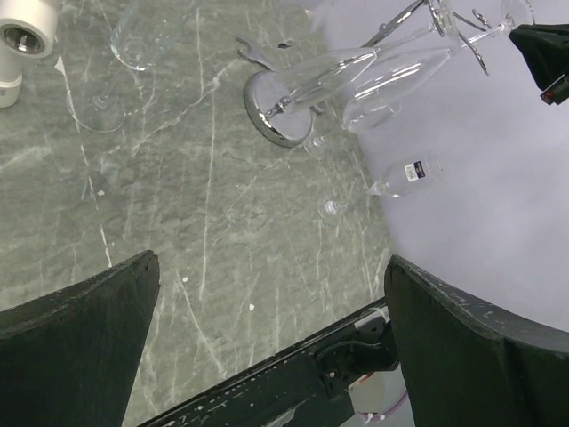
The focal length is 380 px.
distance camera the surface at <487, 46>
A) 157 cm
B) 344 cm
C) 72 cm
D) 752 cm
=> C)
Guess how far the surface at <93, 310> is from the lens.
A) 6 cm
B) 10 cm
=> B)
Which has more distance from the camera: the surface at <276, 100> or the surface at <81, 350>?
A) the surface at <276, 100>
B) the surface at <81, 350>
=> A)
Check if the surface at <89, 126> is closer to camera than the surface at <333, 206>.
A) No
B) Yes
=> B)
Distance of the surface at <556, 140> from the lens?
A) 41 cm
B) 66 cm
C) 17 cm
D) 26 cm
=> B)
